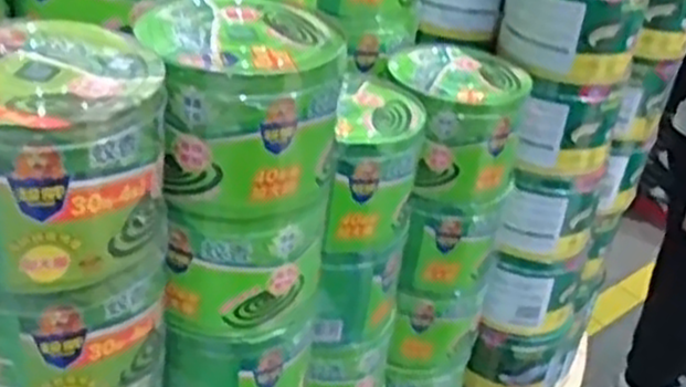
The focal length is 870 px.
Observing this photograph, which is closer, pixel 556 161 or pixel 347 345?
pixel 347 345

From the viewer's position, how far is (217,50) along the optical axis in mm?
531

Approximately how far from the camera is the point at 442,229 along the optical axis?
0.821m

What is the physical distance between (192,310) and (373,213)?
0.580 feet

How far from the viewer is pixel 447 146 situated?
0.777 m

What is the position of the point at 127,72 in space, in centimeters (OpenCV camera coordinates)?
(-12.0, -6.7, 48.7)

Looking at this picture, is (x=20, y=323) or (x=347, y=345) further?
(x=347, y=345)

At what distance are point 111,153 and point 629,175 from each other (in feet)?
2.493

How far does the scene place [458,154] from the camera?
783 mm

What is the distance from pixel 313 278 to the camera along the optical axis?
2.121 ft

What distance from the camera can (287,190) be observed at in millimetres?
558

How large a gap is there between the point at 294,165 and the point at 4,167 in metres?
0.184

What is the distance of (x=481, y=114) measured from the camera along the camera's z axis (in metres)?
0.777

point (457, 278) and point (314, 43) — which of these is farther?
point (457, 278)

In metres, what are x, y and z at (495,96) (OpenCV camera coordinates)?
(0.140, -0.089, 0.792)

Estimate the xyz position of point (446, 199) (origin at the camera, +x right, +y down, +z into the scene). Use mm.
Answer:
(97, 6, 808)

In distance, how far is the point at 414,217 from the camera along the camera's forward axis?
32.13 inches

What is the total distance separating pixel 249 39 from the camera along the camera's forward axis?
55.2 centimetres

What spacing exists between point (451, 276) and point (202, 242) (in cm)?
34.7

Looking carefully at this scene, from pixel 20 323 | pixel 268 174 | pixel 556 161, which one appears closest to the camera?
pixel 20 323

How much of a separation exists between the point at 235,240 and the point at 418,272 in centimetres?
31.7

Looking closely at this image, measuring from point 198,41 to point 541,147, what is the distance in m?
0.452

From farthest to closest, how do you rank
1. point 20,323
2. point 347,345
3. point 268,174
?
1. point 347,345
2. point 268,174
3. point 20,323
